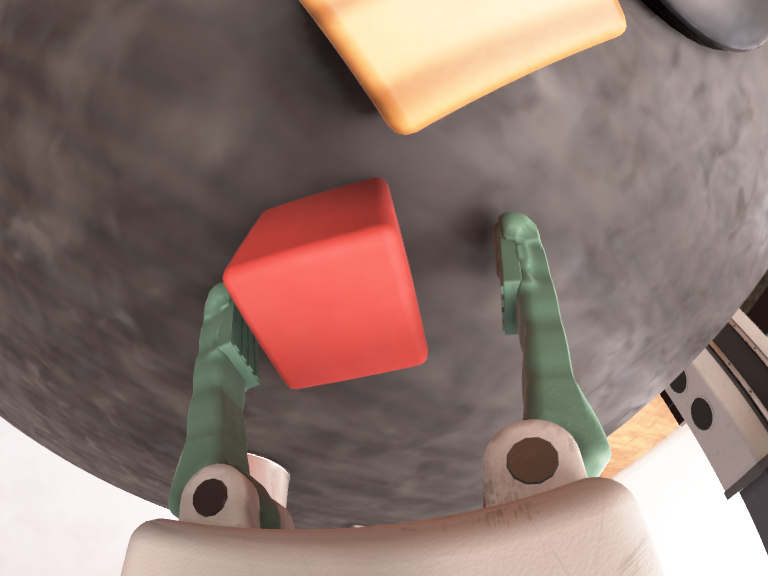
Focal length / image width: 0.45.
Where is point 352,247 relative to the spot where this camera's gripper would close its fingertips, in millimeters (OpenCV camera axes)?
(-1, -5, -53)

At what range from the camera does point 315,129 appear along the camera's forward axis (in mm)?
111

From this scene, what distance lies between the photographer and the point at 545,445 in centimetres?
5.2

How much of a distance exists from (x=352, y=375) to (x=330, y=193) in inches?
2.44

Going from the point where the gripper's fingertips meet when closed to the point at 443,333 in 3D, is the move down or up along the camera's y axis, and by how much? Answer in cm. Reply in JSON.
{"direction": "down", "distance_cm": 2.7}

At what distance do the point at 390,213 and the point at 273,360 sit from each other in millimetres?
57

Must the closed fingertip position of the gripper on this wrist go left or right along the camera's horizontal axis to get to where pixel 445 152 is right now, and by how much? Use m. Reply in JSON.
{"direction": "right", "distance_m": 0.029}

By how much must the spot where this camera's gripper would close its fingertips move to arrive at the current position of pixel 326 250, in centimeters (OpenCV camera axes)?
(-0.7, -0.5, -5.2)

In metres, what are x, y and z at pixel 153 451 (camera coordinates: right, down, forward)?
(-0.204, 0.145, 0.234)

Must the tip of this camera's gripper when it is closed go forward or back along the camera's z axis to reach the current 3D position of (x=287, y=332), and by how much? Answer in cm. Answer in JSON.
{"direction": "back", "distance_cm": 3.9}

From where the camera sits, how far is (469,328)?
0.544 feet

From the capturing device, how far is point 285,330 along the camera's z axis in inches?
3.77

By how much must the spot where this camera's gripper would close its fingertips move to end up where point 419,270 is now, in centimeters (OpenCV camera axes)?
(2.2, -0.3, 1.0)

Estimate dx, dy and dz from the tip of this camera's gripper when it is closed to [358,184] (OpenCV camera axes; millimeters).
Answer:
(-2, -31, -19)

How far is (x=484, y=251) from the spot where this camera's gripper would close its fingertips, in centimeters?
5.1

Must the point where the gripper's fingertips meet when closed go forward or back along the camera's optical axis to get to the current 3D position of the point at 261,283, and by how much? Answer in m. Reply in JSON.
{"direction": "back", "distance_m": 0.049}

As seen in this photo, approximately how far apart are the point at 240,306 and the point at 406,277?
0.153ft

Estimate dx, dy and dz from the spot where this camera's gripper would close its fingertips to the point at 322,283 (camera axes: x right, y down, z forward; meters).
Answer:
(-0.009, 0.003, -0.048)

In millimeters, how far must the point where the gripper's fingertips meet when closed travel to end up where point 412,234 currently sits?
25

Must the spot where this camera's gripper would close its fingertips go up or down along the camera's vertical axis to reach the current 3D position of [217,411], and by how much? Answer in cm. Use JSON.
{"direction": "down", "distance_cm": 3.8}
